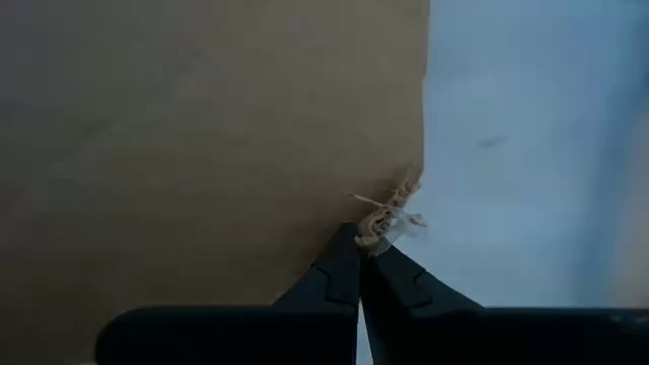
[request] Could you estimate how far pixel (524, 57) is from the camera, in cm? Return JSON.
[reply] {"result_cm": 21.9}
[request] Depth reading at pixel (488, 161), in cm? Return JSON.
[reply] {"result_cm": 21.5}
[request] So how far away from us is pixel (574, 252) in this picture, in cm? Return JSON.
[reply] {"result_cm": 21.7}
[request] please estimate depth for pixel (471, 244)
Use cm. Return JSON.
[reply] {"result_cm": 21.3}
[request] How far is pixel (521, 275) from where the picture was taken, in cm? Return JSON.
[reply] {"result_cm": 21.5}
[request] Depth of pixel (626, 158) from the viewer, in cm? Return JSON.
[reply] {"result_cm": 22.3}
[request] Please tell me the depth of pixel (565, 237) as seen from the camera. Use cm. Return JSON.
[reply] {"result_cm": 21.8}
